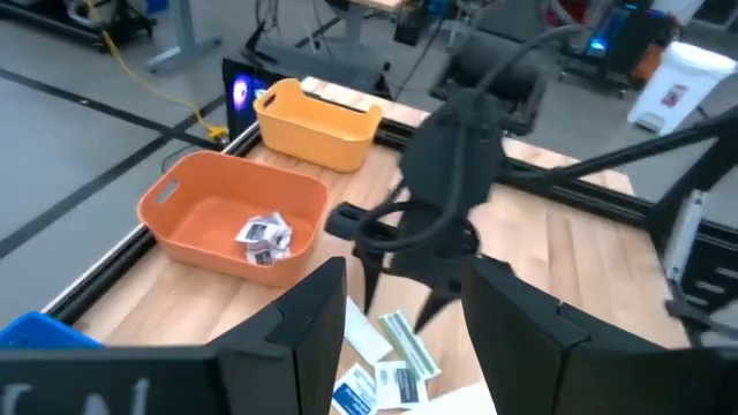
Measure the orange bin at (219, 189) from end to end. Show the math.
Actual size ≈ 21.3 cm
Edge pixels: (146, 192), (314, 237)
Size in pixels = sqrt((314 - 146)^2 + (237 - 192)^2) = 174 px
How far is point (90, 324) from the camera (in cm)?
39.2
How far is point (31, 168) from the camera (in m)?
1.619
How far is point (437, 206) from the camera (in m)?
0.259
